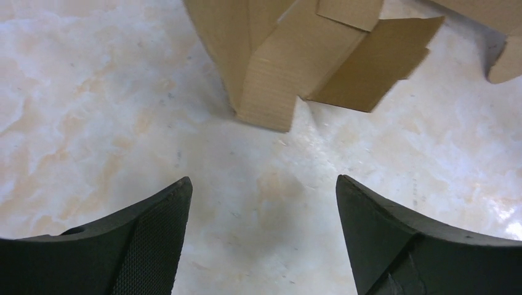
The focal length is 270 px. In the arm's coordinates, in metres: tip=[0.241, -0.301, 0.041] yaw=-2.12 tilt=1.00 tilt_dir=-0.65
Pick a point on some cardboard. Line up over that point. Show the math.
Cardboard: at (317, 51)
Spot straight below the gripper: (258, 181)
Error right in the image ≈ 0.041 m
Error up in the image ≈ 0.093 m
Image right, in the arm's axes = (cos(yaw), sin(yaw)) = (cos(-2.12), sin(-2.12)) = (-0.522, -0.853)
Image up, in the arm's axes = (-sin(yaw), cos(yaw)) = (0.853, -0.522)
Move = error right × image right + error up × image up = 0.041 × (-0.522, -0.853) + 0.093 × (0.853, -0.522) = (0.058, -0.084) m
Goal = tip + move = (0.241, -0.301) + (0.058, -0.084) = (0.299, -0.385) m
Distance to move = √(0.058² + (-0.084)²) = 0.102 m
Lined up already (within 0.02 m)? 0.102 ≥ 0.02, so no
